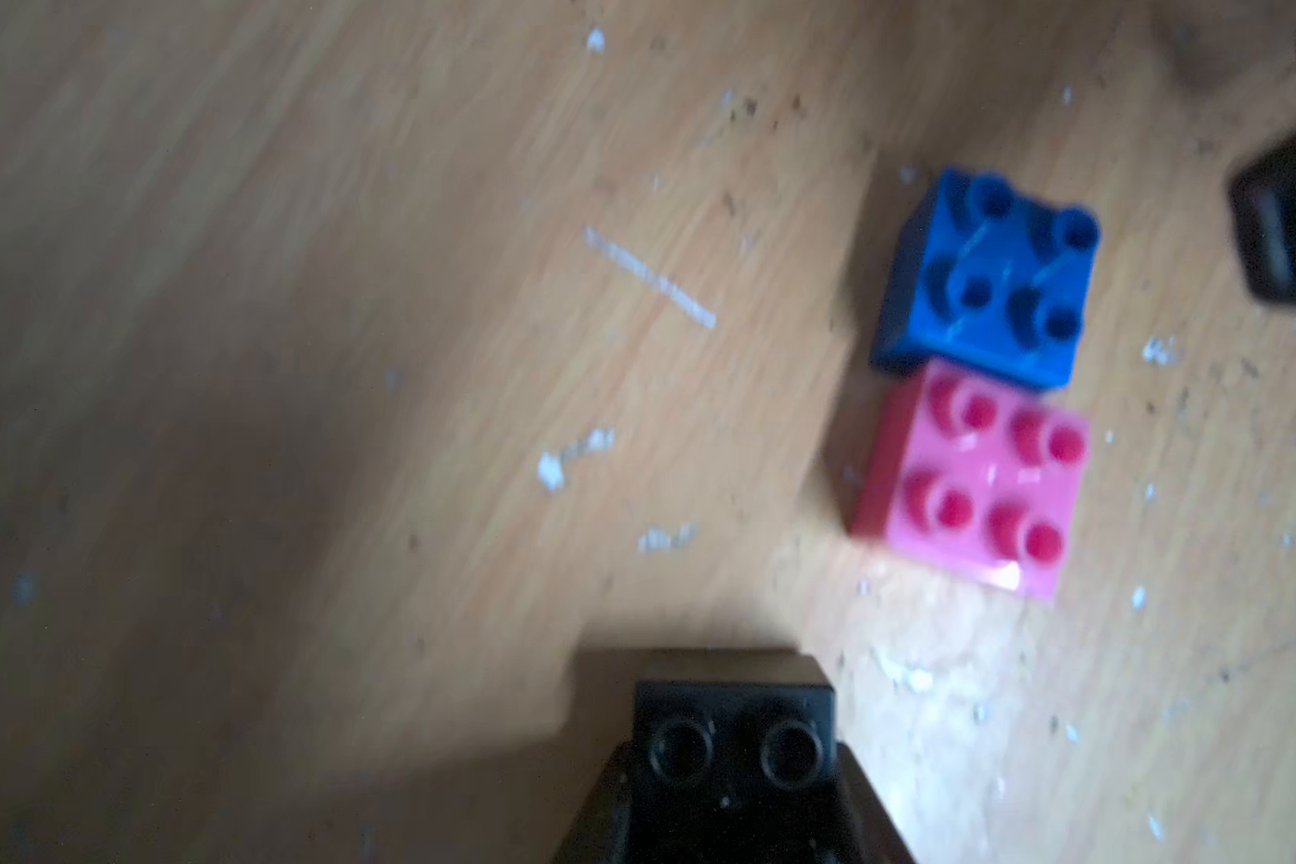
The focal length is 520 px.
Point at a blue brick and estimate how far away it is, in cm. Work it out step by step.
Location: (990, 279)
Edges: (971, 365), (1014, 190)
Apparent size = sqrt((1014 - 971)^2 + (365 - 190)^2) = 180 px
Real size ≈ 3.0 cm
Depth = focal length * real size / apparent size = 520 * 3.0 / 180 = 8.7 cm
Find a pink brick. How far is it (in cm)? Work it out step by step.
Location: (979, 454)
Edges: (946, 568), (1007, 386)
Apparent size = sqrt((1007 - 946)^2 + (568 - 386)^2) = 192 px
Real size ≈ 3.2 cm
Depth = focal length * real size / apparent size = 520 * 3.2 / 192 = 8.7 cm
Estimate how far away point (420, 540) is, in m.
0.094
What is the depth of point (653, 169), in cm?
10.6
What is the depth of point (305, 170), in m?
0.098
